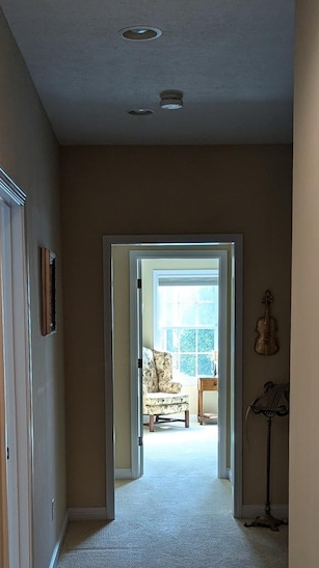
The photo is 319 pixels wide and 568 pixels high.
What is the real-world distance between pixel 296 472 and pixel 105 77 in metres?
2.16

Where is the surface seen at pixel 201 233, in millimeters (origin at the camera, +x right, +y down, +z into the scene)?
(280, -334, 5448)

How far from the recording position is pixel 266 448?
5453mm

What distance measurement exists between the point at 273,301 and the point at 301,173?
2.85m

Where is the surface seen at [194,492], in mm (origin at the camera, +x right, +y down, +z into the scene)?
(285, 1678, 6224)

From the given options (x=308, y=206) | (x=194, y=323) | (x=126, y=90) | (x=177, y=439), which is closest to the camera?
(x=308, y=206)

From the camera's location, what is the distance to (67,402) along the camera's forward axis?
5.42 meters

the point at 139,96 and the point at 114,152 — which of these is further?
the point at 114,152

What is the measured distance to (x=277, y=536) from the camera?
16.4 ft

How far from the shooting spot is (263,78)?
13.1 feet

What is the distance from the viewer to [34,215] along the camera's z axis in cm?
388

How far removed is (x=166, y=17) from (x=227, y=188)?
93.2 inches

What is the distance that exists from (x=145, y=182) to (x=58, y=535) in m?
2.39

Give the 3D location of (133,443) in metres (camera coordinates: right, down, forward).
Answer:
(-0.23, 1.39, 6.80)

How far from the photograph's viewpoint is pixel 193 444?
8513mm

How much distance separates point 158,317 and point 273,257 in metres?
5.10

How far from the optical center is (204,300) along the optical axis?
417 inches

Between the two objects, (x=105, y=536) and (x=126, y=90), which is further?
(x=105, y=536)

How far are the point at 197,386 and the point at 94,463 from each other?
497 centimetres

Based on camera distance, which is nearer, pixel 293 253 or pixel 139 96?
pixel 293 253

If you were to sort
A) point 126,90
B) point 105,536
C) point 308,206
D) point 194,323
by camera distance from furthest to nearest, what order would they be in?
point 194,323 > point 105,536 > point 126,90 > point 308,206

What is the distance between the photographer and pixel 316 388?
2380 mm

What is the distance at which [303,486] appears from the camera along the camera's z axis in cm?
252
